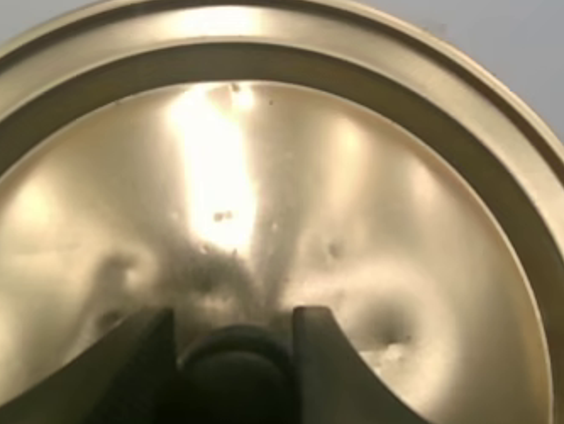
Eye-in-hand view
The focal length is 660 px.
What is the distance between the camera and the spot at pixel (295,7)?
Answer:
139 mm.
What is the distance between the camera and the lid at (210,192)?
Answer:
143 mm.
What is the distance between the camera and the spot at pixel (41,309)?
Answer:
145 mm.
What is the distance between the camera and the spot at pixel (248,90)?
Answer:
146 mm.
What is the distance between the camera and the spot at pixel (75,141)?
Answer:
146 mm.
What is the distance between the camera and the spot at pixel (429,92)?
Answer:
138 mm.
